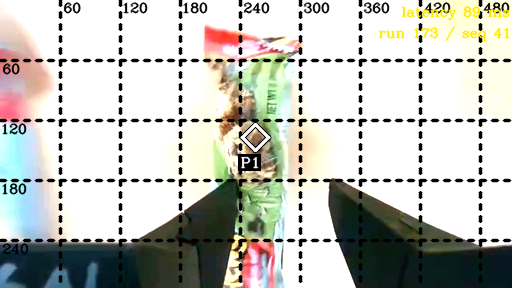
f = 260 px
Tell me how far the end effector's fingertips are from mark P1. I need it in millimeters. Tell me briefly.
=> It's 26 millimeters.
